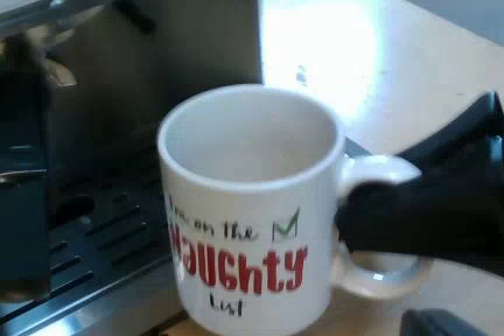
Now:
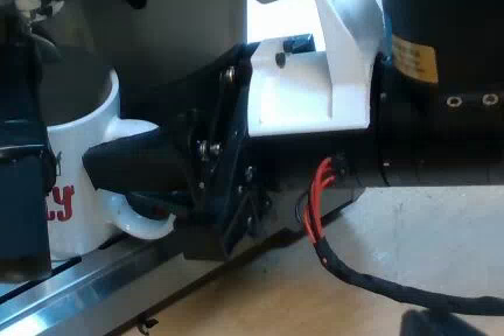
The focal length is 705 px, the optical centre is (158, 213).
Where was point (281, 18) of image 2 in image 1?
[304, 33]
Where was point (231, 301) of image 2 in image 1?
hidden
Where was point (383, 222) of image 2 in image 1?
hidden
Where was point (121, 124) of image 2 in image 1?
moved
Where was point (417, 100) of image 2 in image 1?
moved
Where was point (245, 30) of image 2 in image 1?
[262, 49]
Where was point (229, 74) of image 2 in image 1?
moved
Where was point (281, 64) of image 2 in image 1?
moved
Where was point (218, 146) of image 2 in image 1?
moved
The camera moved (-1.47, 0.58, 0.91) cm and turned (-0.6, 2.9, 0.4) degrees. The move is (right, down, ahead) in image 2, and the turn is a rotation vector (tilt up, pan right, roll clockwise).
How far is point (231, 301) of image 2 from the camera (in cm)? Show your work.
Match in image 1: hidden, so can't triangulate
Estimated depth ≈ 45.5 cm
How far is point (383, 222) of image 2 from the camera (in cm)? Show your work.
Match in image 1: hidden, so can't triangulate
Estimated depth ≈ 51.1 cm
